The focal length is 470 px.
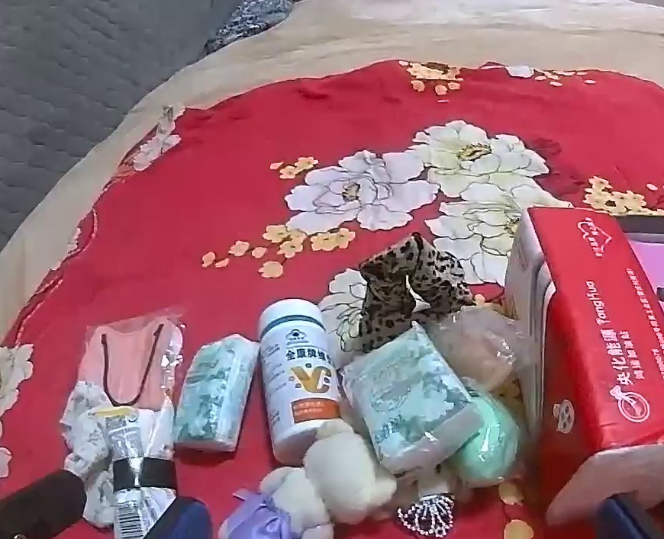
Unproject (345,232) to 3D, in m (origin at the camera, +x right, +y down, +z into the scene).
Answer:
(0.012, -0.034, 0.439)

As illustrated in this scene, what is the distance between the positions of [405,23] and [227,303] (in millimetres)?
986

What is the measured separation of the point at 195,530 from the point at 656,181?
53.6 centimetres

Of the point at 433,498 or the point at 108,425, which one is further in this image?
the point at 108,425

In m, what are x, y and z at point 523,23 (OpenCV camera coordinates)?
(0.443, -0.651, 1.000)

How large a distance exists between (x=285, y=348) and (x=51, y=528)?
0.657ft

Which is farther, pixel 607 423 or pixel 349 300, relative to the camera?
pixel 349 300

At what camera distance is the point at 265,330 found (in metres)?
0.32

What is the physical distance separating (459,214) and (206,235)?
26.0cm

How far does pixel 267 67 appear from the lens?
947mm

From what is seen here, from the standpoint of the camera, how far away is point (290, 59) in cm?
96.7

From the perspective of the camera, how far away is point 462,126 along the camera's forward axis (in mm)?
556

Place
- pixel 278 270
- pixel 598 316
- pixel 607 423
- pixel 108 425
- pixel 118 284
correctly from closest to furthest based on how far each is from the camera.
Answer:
pixel 607 423
pixel 598 316
pixel 108 425
pixel 278 270
pixel 118 284

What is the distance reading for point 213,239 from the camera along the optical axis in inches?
19.02

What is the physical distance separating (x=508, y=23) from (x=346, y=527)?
1.18 meters

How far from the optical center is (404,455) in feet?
0.68

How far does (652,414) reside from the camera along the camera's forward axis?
16.3 cm

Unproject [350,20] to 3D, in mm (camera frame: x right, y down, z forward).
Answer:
(25, -704, 1185)

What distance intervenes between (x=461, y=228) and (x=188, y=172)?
1.298 feet

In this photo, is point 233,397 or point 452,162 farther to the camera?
point 452,162

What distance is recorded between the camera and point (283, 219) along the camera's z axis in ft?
1.58

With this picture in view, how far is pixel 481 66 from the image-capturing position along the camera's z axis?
2.250ft

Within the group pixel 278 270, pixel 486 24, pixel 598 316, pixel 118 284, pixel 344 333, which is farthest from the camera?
pixel 486 24
